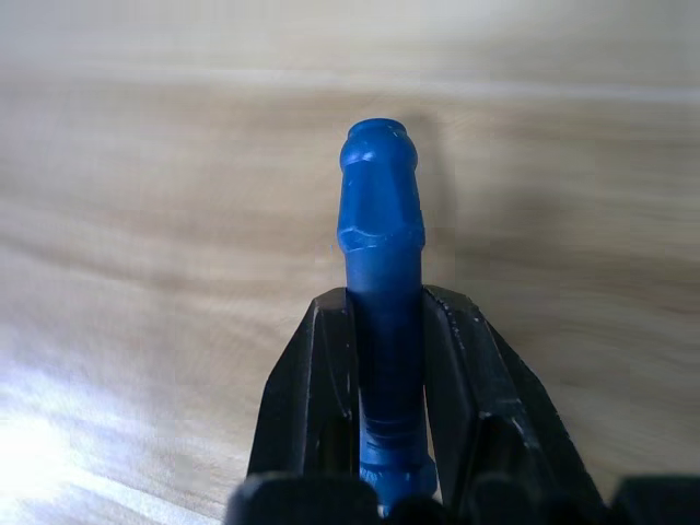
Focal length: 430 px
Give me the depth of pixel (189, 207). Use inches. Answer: 5.7 in
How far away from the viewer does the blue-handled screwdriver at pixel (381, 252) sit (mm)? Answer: 91 mm
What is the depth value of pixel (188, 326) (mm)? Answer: 136 mm
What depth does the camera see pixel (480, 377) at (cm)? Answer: 6.8 cm
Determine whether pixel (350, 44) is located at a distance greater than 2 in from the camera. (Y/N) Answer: Y
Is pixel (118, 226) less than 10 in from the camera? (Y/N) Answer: Y
